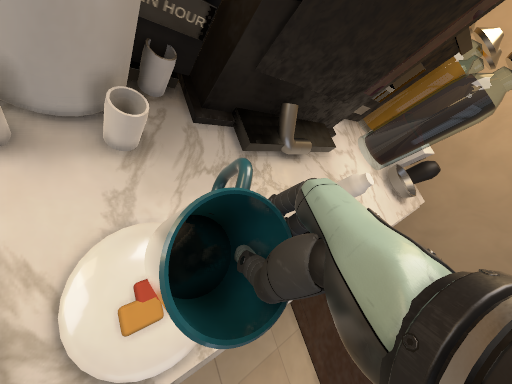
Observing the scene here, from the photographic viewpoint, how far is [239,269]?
6.16 inches

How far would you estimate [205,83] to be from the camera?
648 mm

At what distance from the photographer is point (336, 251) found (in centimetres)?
8.3

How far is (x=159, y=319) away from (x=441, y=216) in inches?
123.38

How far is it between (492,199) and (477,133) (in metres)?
0.69

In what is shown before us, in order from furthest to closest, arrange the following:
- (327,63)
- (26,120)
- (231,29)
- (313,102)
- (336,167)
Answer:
(336,167) → (313,102) → (327,63) → (231,29) → (26,120)

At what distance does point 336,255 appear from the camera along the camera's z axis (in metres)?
0.08

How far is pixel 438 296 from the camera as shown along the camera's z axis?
54mm

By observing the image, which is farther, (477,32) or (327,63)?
(477,32)

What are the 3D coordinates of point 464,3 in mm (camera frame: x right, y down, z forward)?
(643, -581, 645)

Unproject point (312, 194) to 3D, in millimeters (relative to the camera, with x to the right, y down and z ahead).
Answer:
(33, 1, 121)

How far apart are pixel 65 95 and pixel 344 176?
1144 millimetres

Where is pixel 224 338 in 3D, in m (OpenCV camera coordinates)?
(-0.016, 0.075, 0.108)

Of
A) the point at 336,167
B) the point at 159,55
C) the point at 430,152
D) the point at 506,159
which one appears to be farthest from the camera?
the point at 506,159

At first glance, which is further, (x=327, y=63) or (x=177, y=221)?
(x=327, y=63)

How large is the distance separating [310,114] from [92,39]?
32.87 inches

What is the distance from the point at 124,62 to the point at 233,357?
5.152ft

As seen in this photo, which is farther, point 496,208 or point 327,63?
point 496,208

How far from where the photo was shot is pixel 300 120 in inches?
38.83

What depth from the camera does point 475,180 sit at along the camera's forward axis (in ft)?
7.27

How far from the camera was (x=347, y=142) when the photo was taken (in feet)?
4.53

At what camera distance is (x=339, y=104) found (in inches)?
39.19

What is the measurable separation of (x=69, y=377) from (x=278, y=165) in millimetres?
759
